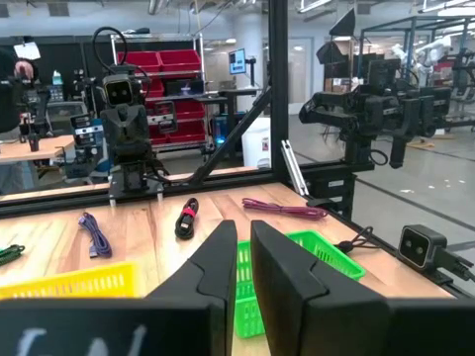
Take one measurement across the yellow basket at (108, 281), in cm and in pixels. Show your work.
Real size ≈ 13.8 cm
Edge pixels: (8, 285), (138, 279)
Apparent size = sqrt((138 - 8)^2 + (285 - 279)^2) = 130 px
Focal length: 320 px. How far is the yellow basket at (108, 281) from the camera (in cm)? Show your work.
Distance = focal length * real size / apparent size = 320 * 13.8 / 130 = 34.0 cm
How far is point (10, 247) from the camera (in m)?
0.539
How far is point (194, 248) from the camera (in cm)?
53.5
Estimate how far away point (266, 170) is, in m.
0.869
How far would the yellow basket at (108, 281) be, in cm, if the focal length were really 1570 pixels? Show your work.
Distance = focal length * real size / apparent size = 1570 * 13.8 / 130 = 166.7 cm
